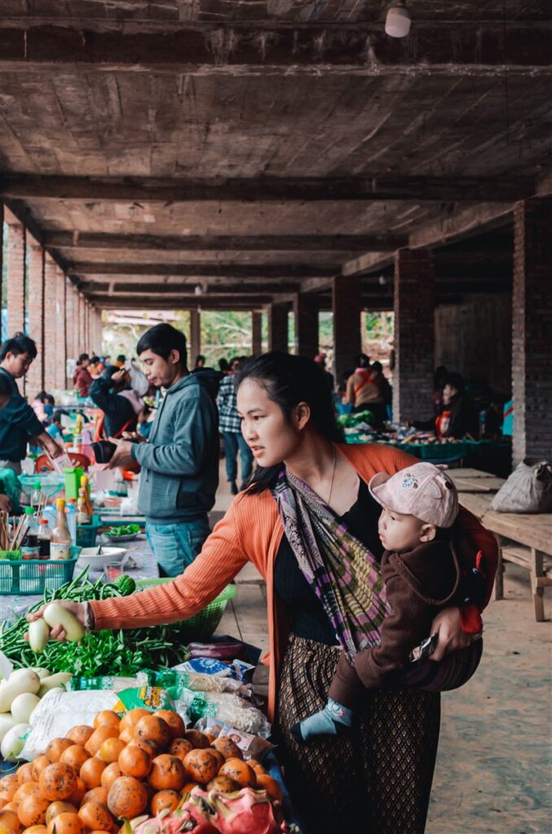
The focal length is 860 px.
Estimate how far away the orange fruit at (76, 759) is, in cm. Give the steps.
Endpoints: (83, 746), (68, 765)
Physical size ≈ 5.2 cm
Size in the image = √((83 - 68)² + (765 - 746)²) = 24 px
Distance from the camera = focal length × physical size / size in the image = 860 × 5.2 / 24 = 186.3 cm
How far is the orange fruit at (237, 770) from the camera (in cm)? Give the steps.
Endpoints: (221, 766), (255, 786)
Physical size ≈ 8.2 cm
Size in the image = √((255 - 221)² + (786 - 766)²) = 39 px
Distance from the camera = focal length × physical size / size in the image = 860 × 8.2 / 39 = 180.8 cm
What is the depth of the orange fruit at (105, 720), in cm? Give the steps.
Endpoints: (94, 719), (120, 719)
Physical size ≈ 6.2 cm
Size in the image = 120 - 94 = 26 px
Distance from the camera = focal length × physical size / size in the image = 860 × 6.2 / 26 = 205.1 cm
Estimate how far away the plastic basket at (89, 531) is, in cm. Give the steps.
Endpoints: (93, 515), (93, 547)
Physical size ≈ 16.0 cm
Size in the image = 547 - 515 = 32 px
Distance from the camera = focal length × physical size / size in the image = 860 × 16.0 / 32 = 430.0 cm
